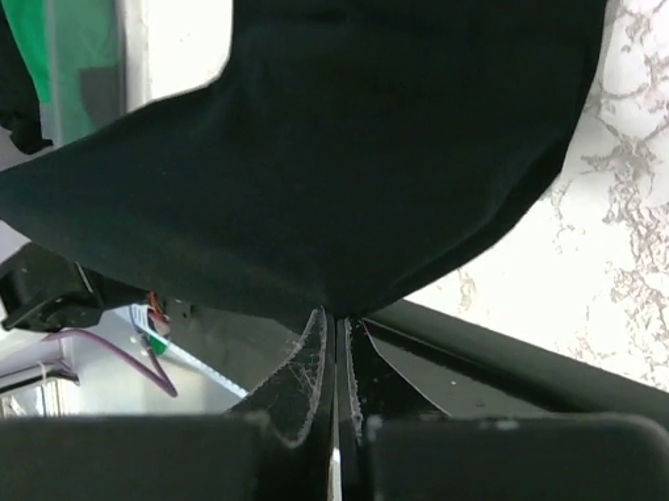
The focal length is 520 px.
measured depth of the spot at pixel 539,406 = 0.31 meters
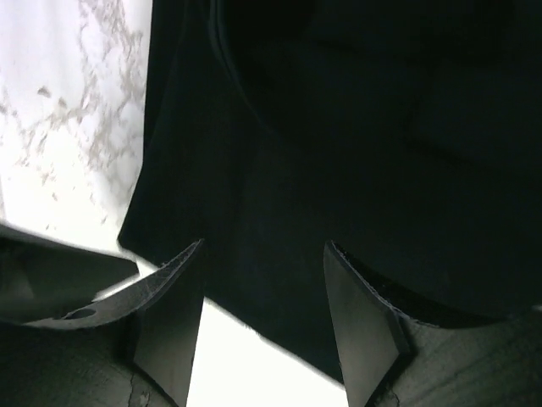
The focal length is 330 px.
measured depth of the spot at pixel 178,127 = 0.20 meters
